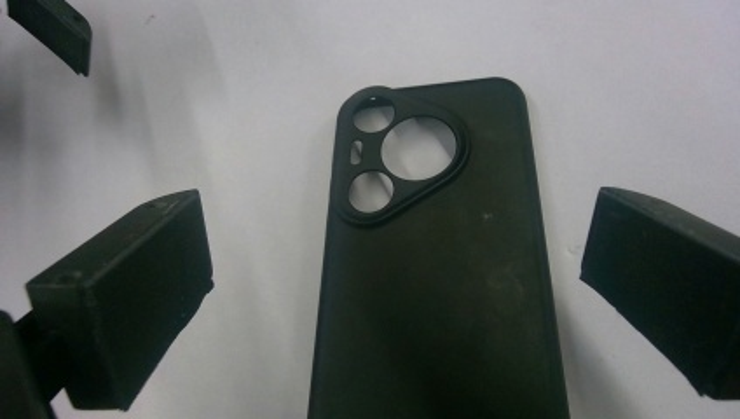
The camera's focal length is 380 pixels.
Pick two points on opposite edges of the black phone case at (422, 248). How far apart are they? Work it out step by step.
Actual span ≈ 7.5 cm
Edge pixels: (325, 248), (545, 248)
Span in the image = 545 - 325 = 220 px
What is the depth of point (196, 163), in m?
0.185
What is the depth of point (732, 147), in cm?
13.2
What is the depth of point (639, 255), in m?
0.074
